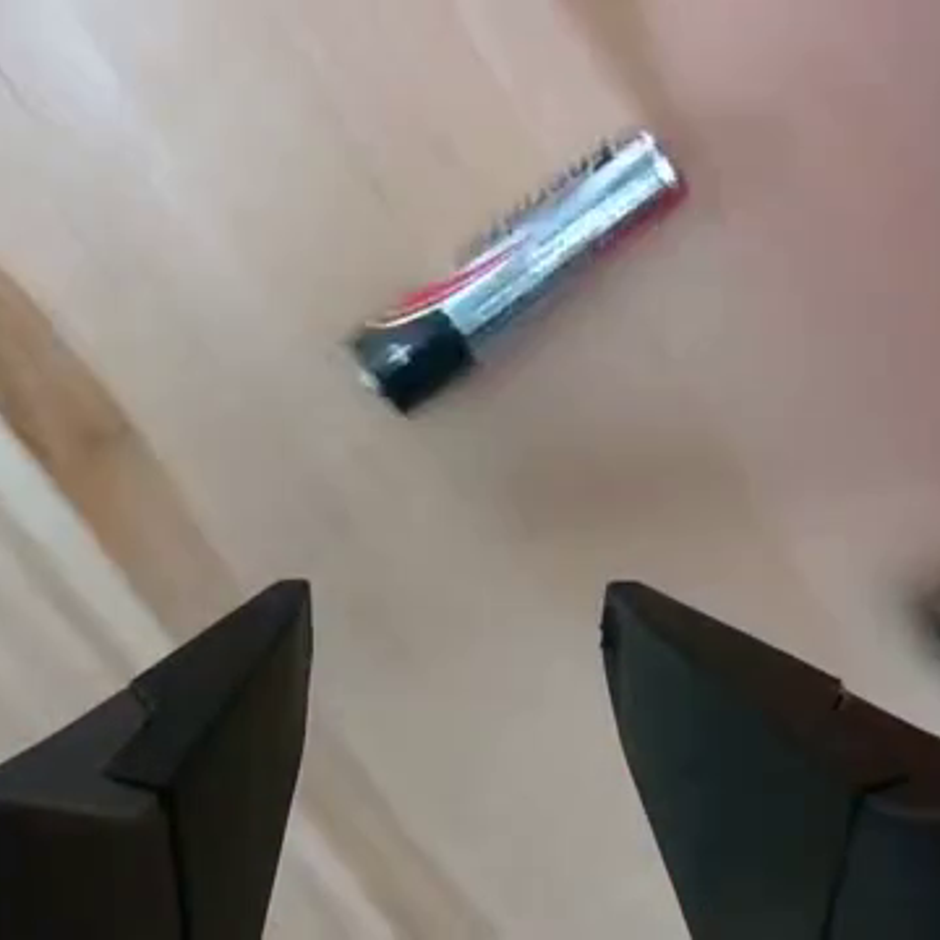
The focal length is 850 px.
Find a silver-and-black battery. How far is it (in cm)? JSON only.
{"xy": [518, 270], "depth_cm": 14.0}
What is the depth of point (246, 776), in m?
0.075
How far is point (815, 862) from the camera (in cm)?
6.4
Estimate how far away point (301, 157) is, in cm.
13.6
